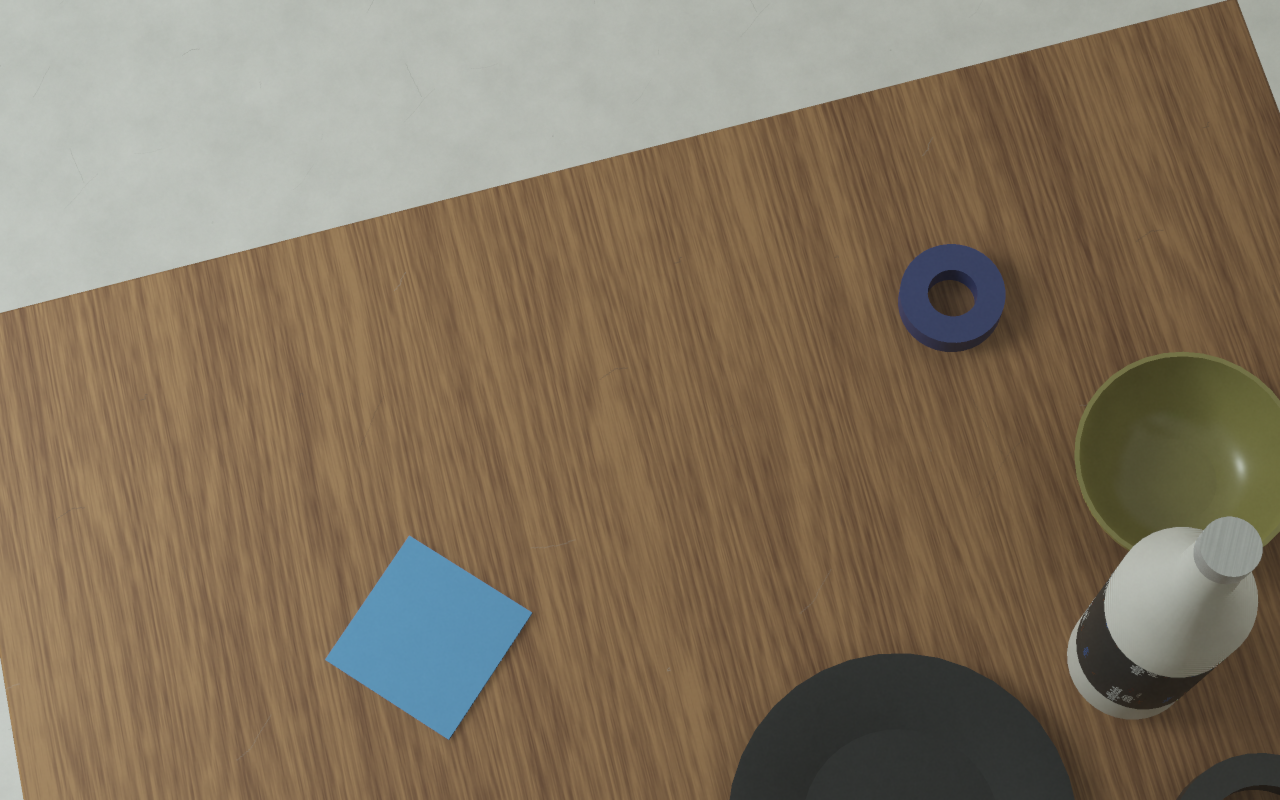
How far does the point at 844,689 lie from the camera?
1.32m

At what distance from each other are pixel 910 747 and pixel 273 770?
0.39m

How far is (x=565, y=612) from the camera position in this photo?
4.465 feet

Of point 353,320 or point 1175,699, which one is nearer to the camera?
point 1175,699

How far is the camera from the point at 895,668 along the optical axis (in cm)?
132.5

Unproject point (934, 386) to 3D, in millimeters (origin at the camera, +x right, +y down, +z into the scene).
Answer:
(190, -9, 1392)

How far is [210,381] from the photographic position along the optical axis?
141.9 cm

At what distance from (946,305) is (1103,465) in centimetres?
14.7

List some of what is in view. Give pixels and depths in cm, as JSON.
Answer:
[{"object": "tile", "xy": [429, 637], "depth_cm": 135.8}, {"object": "bowl", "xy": [1180, 448], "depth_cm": 136.8}]

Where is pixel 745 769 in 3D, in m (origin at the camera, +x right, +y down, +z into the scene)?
(0.064, 0.225, 1.311)

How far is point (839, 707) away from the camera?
1.32 meters

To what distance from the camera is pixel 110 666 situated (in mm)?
1366

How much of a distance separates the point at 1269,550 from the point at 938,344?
0.797ft

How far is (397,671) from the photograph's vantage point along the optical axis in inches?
53.26

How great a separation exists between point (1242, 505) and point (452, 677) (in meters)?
0.51

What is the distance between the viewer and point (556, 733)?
133.9cm

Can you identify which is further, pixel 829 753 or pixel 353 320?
pixel 353 320

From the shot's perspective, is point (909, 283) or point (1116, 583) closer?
point (1116, 583)
